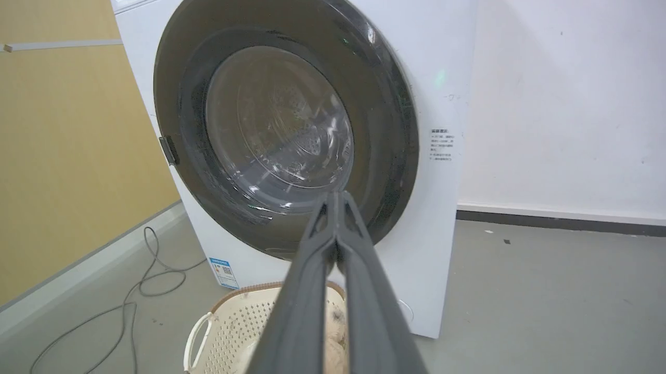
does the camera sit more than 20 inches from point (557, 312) yep
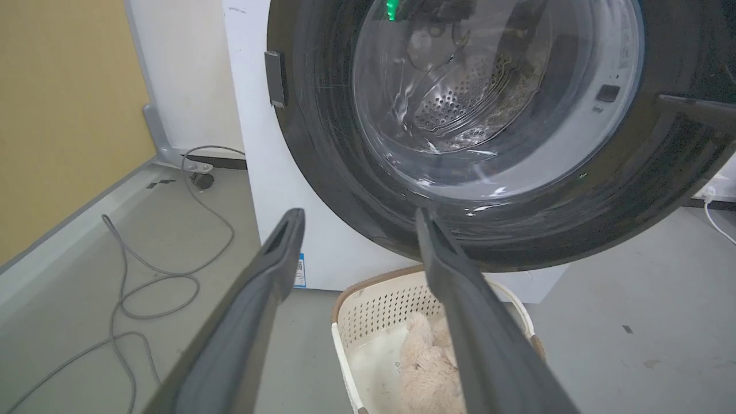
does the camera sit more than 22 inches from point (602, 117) nope
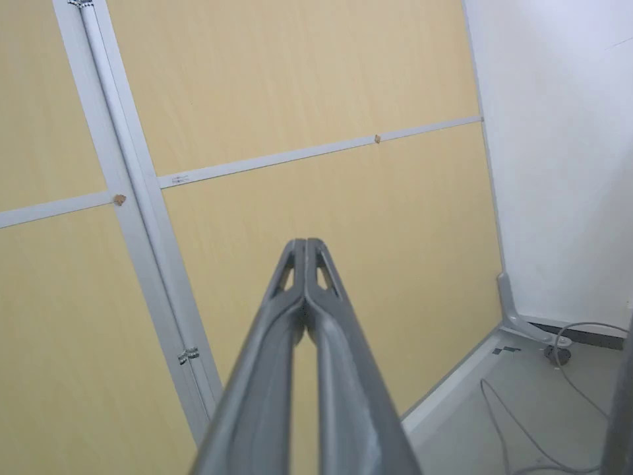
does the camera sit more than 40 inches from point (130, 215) nope
